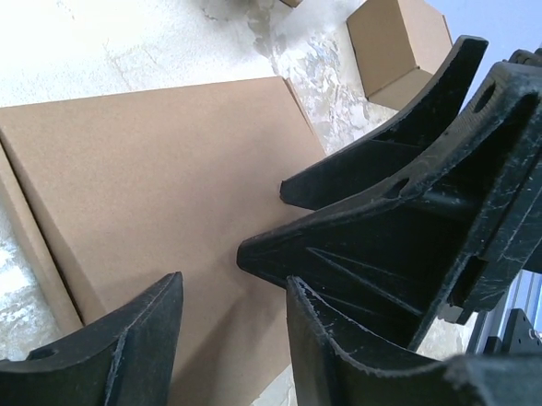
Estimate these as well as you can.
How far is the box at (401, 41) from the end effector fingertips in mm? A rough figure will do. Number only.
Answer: 328
